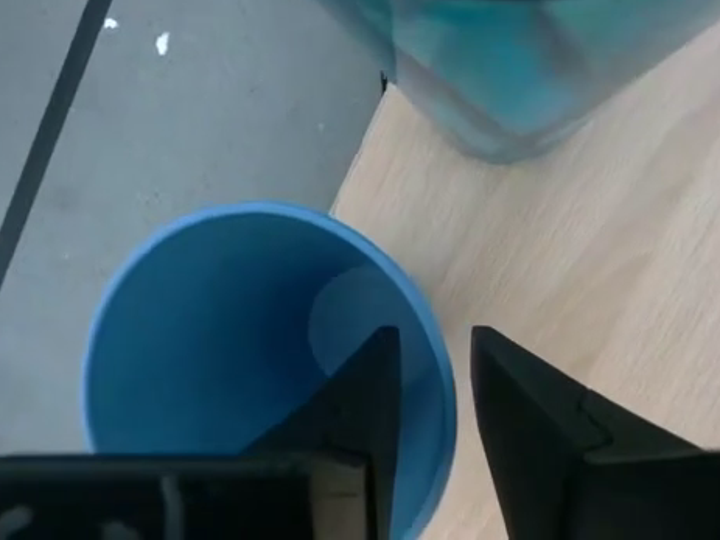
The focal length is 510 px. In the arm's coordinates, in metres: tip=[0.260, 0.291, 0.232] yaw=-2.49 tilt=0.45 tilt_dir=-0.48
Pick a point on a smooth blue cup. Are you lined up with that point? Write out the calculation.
Smooth blue cup: pixel (234, 371)
Spot straight below the gripper: (462, 325)
Error right in the picture ≈ -0.065 m
Error up in the picture ≈ -0.012 m
Picture right, in the arm's axes = (cos(yaw), sin(yaw)) = (cos(-2.49), sin(-2.49)) = (-0.795, -0.606)
Picture up, in the arm's axes = (-sin(yaw), cos(yaw)) = (0.606, -0.795)
Move = error right · picture right + error up · picture up = -0.065 · (-0.795, -0.606) + (-0.012) · (0.606, -0.795) = (0.044, 0.049) m
Goal = tip + move = (0.260, 0.291) + (0.044, 0.049) = (0.304, 0.340) m
Distance to move = √(0.044² + 0.049²) = 0.066 m
Lined up (within 0.02 m)? 0.066 ≥ 0.02, so no
